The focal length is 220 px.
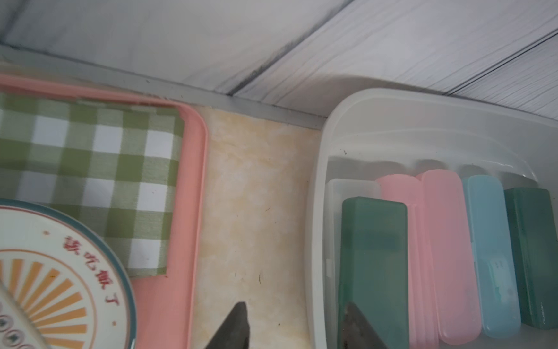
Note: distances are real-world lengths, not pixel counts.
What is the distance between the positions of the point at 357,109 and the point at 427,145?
156 mm

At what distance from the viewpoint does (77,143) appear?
216 mm

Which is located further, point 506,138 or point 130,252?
point 506,138

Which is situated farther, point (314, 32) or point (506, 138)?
point (506, 138)

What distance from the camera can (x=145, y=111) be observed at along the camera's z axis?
0.23m

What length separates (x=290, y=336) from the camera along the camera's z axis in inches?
9.22

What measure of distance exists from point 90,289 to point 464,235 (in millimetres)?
437

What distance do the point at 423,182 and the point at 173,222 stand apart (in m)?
0.32

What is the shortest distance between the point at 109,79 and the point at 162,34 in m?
0.10

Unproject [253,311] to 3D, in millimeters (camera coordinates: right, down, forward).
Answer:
(-27, 141, 231)

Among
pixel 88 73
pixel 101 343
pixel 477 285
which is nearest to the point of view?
pixel 101 343

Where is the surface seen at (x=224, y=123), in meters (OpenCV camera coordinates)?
(-0.065, -0.056, 0.267)

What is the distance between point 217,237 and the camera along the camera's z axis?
0.24m

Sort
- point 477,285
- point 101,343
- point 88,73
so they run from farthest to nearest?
1. point 477,285
2. point 88,73
3. point 101,343

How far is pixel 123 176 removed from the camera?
0.21 m

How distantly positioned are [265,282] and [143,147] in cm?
18.5

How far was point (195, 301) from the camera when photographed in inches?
8.72

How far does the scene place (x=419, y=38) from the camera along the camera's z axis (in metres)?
0.19

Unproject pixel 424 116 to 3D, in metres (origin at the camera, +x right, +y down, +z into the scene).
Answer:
(0.171, -0.063, 0.247)

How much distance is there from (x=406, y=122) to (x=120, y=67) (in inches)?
12.75

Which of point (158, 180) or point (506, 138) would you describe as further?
point (506, 138)

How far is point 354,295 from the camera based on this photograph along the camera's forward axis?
8.51 inches

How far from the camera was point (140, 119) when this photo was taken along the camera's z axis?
22.8cm
